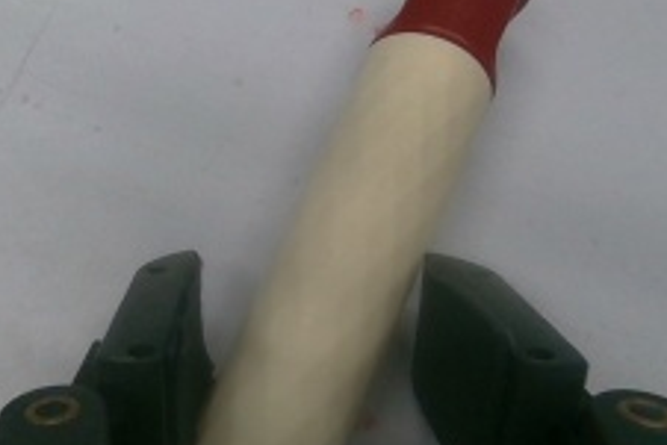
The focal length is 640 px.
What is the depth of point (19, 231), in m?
0.117
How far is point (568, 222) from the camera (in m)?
0.118
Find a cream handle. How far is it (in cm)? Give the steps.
Position in the image: (343, 275)
Opposite edges: (245, 324), (370, 376)
Size in pixels = sqrt((370 - 245)^2 + (376 - 324)^2) = 135 px
True size ≈ 1.8 cm
Depth = focal length * true size / size in pixels = 640 * 1.8 / 135 = 8.5 cm
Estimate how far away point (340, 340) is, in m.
0.085
